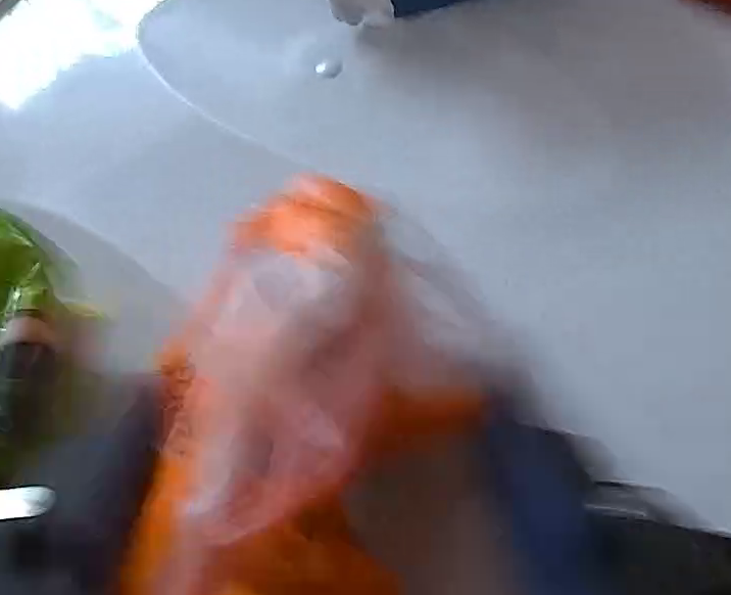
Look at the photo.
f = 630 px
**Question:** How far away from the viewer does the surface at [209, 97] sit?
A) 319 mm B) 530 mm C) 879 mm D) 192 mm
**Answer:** D

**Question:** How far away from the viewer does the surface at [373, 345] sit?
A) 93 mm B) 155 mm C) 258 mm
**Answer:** A

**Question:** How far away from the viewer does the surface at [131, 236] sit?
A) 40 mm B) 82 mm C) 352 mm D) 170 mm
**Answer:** D

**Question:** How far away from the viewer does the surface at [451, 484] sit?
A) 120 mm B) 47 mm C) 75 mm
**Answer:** A

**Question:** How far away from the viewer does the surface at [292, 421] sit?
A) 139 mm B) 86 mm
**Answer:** B

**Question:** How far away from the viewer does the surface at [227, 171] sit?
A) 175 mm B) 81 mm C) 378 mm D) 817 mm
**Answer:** A

